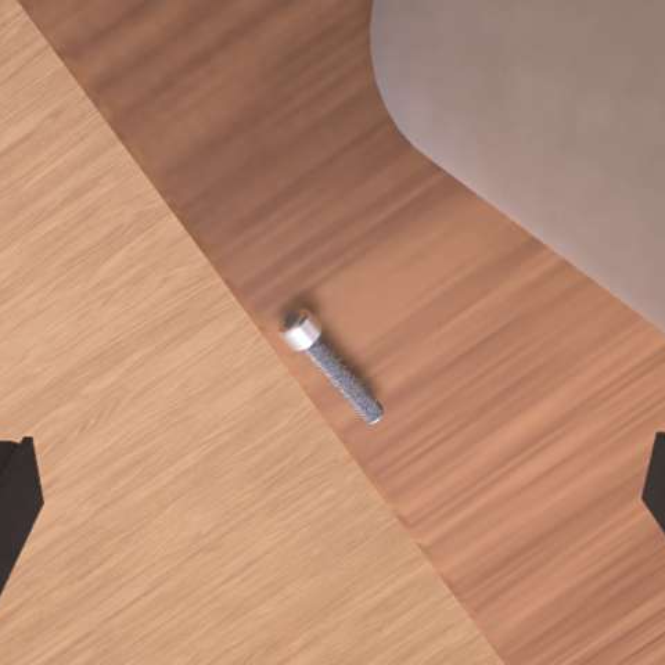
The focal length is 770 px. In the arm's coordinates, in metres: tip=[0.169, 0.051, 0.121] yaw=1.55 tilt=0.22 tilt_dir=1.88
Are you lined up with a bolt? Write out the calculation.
Bolt: pixel (329, 362)
Spot straight below the gripper: (277, 341)
Error right in the image: about 0.010 m
Error up in the image: about -0.003 m
Image right, in the arm's axes = (cos(yaw), sin(yaw)) = (cos(1.55), sin(1.55)) = (0.021, 1.000)
Image up, in the arm's axes = (-sin(yaw), cos(yaw)) = (-1.000, 0.021)
Move = error right * image right + error up * image up = 0.010 * (0.021, 1.000) + (-0.003) * (-1.000, 0.021) = (0.003, 0.010) m
Target = tip + move = (0.169, 0.051) + (0.003, 0.010) = (0.172, 0.061) m
Length of the move = sqrt(0.003^2 + 0.010^2) = 0.010 m
Lined up (within 0.02 m)? 0.010 < 0.02, so yes
